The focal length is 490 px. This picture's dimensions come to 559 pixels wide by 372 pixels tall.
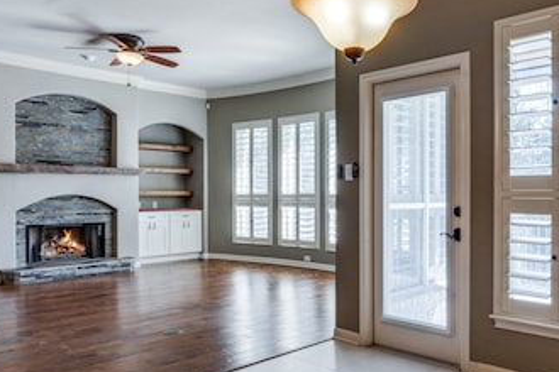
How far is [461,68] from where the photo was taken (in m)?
3.27

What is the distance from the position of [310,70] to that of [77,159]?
4.07 metres

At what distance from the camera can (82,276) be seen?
26.5 ft

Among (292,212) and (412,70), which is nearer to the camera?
(412,70)

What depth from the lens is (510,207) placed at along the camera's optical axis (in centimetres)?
292

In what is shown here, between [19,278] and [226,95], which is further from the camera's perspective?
[226,95]

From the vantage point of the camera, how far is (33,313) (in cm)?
558

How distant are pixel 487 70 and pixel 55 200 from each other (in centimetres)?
715

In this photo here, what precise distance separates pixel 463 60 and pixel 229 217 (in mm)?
6840

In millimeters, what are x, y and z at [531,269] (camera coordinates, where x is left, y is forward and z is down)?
(-1579, 2822, 524)

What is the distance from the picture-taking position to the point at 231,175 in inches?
375

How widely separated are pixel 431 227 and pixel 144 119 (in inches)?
267

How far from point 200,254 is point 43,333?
5.13 m

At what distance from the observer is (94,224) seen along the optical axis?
8655mm

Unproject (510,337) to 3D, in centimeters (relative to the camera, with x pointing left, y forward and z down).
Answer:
(-151, 292, 99)

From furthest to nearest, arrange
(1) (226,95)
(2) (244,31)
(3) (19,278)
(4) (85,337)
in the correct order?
(1) (226,95) > (3) (19,278) > (2) (244,31) > (4) (85,337)

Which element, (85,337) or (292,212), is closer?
(85,337)

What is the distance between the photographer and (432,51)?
11.4 ft

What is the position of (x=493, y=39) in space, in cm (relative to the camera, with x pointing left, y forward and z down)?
(-141, 307, -96)

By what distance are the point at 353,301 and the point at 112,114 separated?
620 centimetres

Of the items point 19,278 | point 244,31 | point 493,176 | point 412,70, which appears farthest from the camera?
point 19,278

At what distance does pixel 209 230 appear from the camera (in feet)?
32.4

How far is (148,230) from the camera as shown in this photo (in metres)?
9.14
